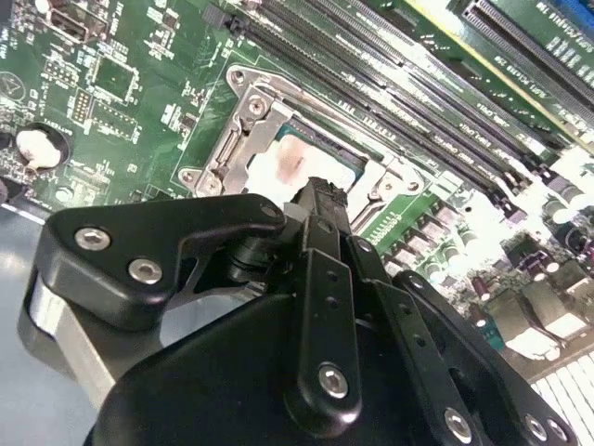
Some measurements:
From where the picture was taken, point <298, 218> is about 5.0 inches away.
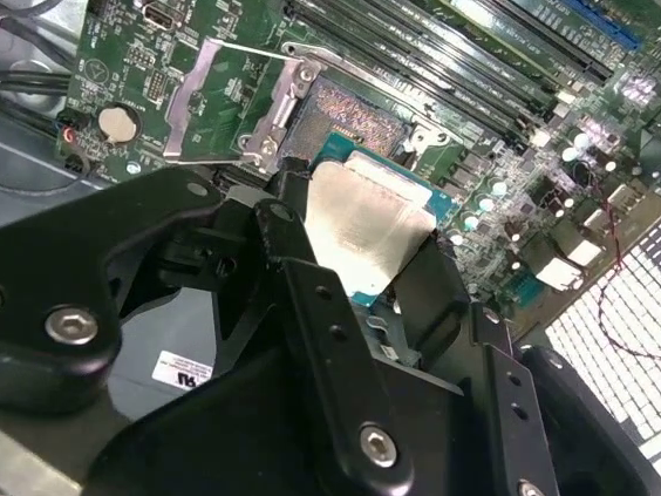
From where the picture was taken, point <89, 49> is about 9.3 inches away.
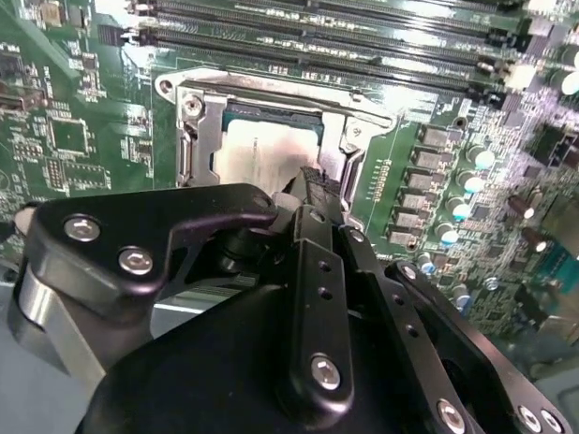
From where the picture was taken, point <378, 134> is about 6.3 inches away.
